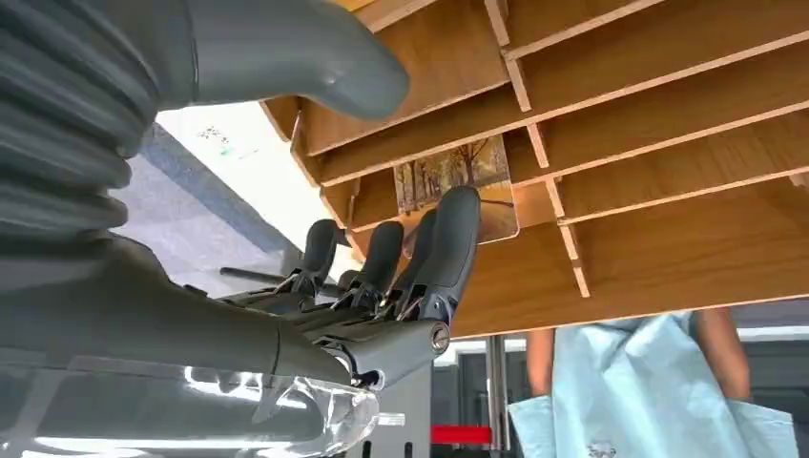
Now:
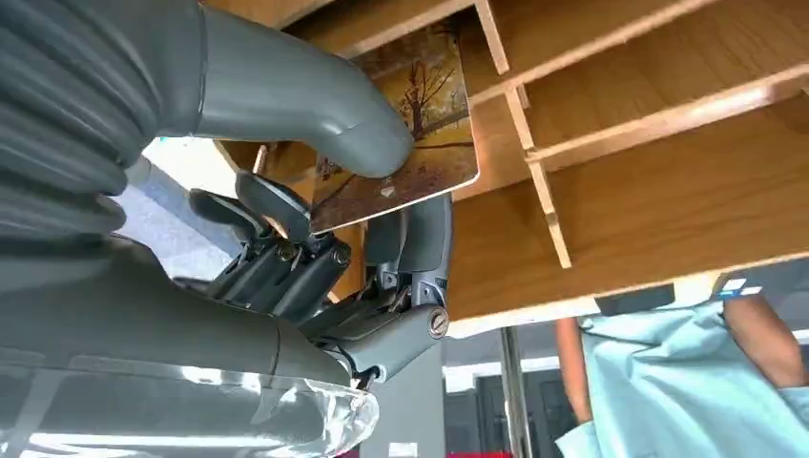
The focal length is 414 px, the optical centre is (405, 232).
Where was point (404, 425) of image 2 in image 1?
[393, 398]
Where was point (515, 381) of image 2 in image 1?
[499, 361]
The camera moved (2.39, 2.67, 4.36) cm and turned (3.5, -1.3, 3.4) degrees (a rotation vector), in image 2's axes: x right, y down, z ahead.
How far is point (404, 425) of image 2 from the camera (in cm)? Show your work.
In image 1: (393, 398)
Lens distortion: small
Without the rotation = (393, 398) rotated by (-3.5, 1.3, -3.4) degrees = (413, 428)
Disparity in x = 413 − 404 = 9 px, too small to triangulate
Depth by eye ≈ 102.6 cm
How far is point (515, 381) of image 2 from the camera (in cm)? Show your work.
In image 1: (499, 361)
Lens distortion: small
Without the rotation = (499, 361) rotated by (-3.5, 1.3, -3.4) degrees = (519, 384)
Disparity in x = 519 − 515 = 4 px, too small to triangulate
Depth by eye ≈ 135.2 cm
